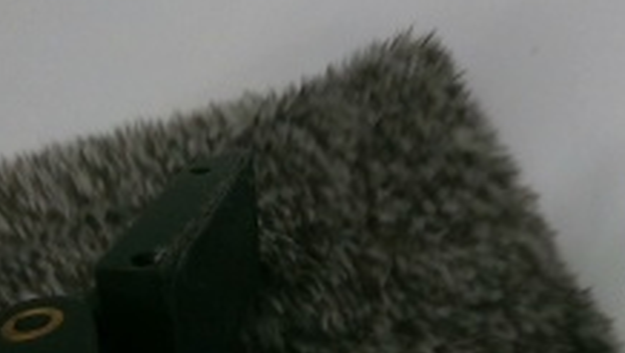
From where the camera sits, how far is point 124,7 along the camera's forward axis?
157 millimetres

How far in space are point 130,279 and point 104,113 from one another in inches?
3.54

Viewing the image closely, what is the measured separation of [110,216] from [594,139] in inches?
3.93

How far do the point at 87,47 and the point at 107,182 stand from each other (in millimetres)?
49

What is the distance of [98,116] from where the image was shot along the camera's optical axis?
0.486 feet

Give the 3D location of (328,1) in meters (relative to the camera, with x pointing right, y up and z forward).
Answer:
(0.004, 0.043, 0.151)

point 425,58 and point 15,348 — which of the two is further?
point 425,58

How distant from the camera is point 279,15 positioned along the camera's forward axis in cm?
15.1

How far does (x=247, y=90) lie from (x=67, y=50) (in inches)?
1.79

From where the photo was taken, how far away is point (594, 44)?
139mm

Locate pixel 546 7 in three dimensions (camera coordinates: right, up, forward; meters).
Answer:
(0.057, 0.041, 0.143)

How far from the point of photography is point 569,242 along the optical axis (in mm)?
125

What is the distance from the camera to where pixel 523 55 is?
14.0 centimetres

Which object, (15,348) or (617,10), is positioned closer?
(15,348)

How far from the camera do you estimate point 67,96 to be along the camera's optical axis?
15.1cm

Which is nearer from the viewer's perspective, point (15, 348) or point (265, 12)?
point (15, 348)

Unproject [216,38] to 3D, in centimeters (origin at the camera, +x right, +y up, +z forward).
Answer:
(-2.2, 3.3, 15.1)

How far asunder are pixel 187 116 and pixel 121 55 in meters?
0.025

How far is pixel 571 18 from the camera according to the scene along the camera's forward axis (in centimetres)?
14.2

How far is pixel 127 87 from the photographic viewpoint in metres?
0.150
